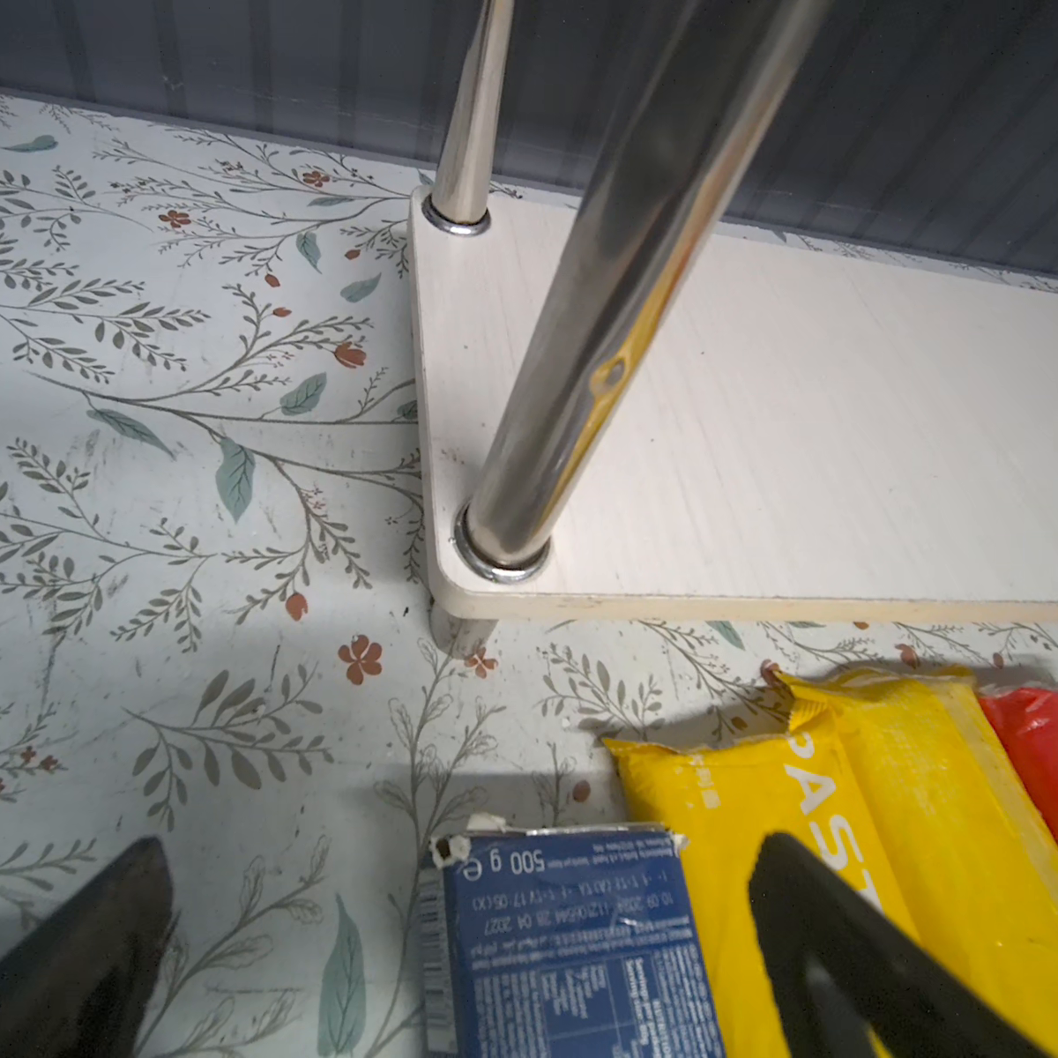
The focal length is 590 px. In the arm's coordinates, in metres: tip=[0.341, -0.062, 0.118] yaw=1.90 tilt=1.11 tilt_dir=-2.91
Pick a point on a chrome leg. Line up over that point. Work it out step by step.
Chrome leg: at (674, 160)
Where the gripper would land: (390, 921)
Gap right in the picture ~ 0.018 m
Gap up in the picture ~ 0.076 m
Picture right, in the arm's axes = (cos(yaw), sin(yaw)) = (cos(1.90), sin(1.90)) = (-0.323, 0.946)
Picture up, in the arm's axes = (-sin(yaw), cos(yaw)) = (-0.946, -0.323)
Move = gap right * picture right + gap up * picture up = 0.018 * (-0.323, 0.946) + 0.076 * (-0.946, -0.323) = (-0.078, -0.008) m
Target = tip + move = (0.341, -0.062) + (-0.078, -0.008) = (0.263, -0.070) m
Length of the move = sqrt((-0.078)**2 + (-0.008)**2) = 0.078 m
Lined up already (within 0.02 m)? 0.078 >= 0.02, so no
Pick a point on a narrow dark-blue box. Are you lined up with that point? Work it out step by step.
Narrow dark-blue box: at (557, 923)
Where the gripper would land: (390, 921)
Gap right in the picture ~ 0.042 m
Gap up in the picture ~ -0.002 m
Picture right, in the arm's axes = (cos(yaw), sin(yaw)) = (cos(1.90), sin(1.90)) = (-0.323, 0.946)
Picture up, in the arm's axes = (-sin(yaw), cos(yaw)) = (-0.946, -0.323)
Move = gap right * picture right + gap up * picture up = 0.042 * (-0.323, 0.946) + (-0.002) * (-0.946, -0.323) = (-0.012, 0.040) m
Target = tip + move = (0.341, -0.062) + (-0.012, 0.040) = (0.329, -0.022) m
Length of the move = sqrt((-0.012)**2 + 0.040**2) = 0.042 m
Lined up (within 0.02 m)? 0.042 >= 0.02, so no
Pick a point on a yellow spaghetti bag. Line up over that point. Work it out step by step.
Yellow spaghetti bag: at (1003, 912)
Where the gripper would land: (390, 921)
Gap right in the picture ~ 0.194 m
Gap up in the picture ~ 0.004 m
Picture right, in the arm's axes = (cos(yaw), sin(yaw)) = (cos(1.90), sin(1.90)) = (-0.323, 0.946)
Picture up, in the arm's axes = (-sin(yaw), cos(yaw)) = (-0.946, -0.323)
Move = gap right * picture right + gap up * picture up = 0.194 * (-0.323, 0.946) + 0.004 * (-0.946, -0.323) = (-0.066, 0.182) m
Target = tip + move = (0.341, -0.062) + (-0.066, 0.182) = (0.275, 0.120) m
Length of the move = sqrt((-0.066)**2 + 0.182**2) = 0.194 m
Lined up already (within 0.02 m)? 0.194 >= 0.02, so no
